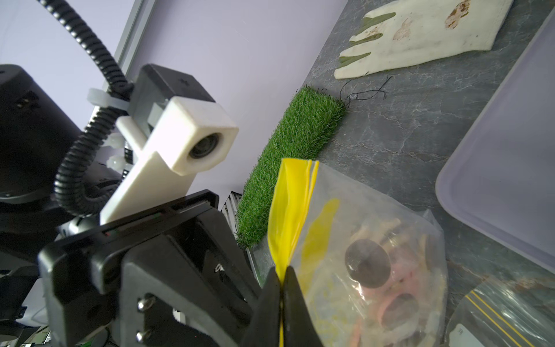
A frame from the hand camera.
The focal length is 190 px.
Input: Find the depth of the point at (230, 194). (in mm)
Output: roughly 661 mm
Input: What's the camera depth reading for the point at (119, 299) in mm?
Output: roughly 99 mm
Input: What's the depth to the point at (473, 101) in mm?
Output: roughly 219 mm
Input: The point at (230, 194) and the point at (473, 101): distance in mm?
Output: roughly 605 mm
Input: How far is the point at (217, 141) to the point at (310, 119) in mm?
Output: roughly 320 mm
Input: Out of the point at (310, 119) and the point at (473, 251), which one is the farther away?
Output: the point at (310, 119)
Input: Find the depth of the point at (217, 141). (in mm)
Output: roughly 97 mm
